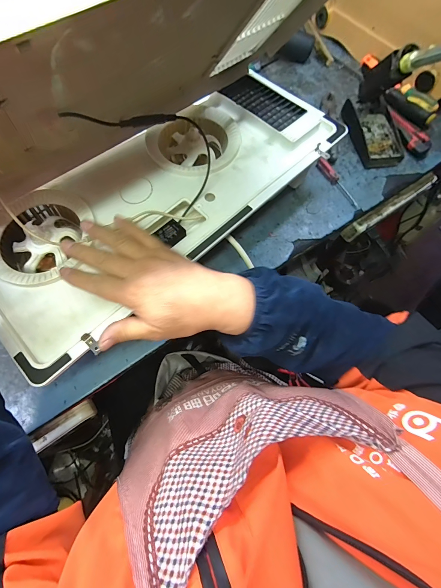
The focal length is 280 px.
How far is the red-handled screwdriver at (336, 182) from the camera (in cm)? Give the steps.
Edges: (318, 160), (361, 210)
Actual span parallel to the image plane ≈ 12.4 cm
Span in pixels = √((361 − 318)² + (210 − 160)²) = 66 px
Depth = focal length × actual span / span in pixels = 280 × 12.4 / 66 = 52.6 cm
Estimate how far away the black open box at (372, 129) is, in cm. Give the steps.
Edges: (349, 98), (380, 168)
Actual span parallel to the image plane ≈ 15.2 cm
Span in pixels = √((380 − 349)² + (168 − 98)²) = 77 px
Depth = focal length × actual span / span in pixels = 280 × 15.2 / 77 = 55.3 cm
